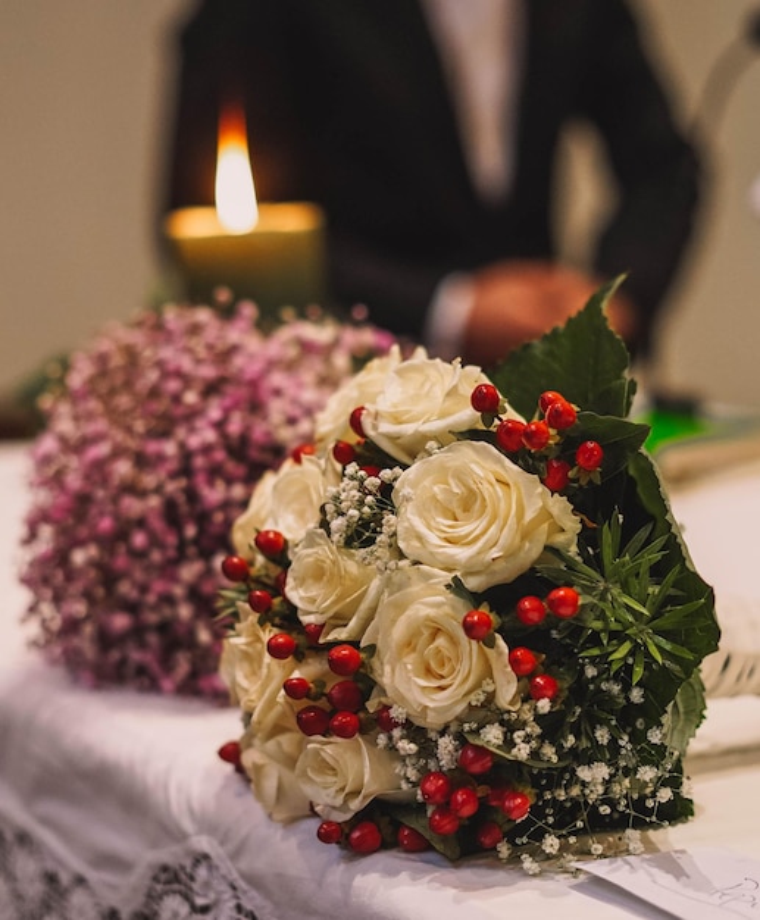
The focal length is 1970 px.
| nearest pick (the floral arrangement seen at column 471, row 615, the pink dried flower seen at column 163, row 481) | the floral arrangement |
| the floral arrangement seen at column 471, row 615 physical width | 18.6 centimetres |
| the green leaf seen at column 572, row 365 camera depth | 78.0 centimetres |
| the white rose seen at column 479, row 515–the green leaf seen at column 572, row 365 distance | 9.6 centimetres |
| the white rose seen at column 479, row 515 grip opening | 6.8 centimetres |
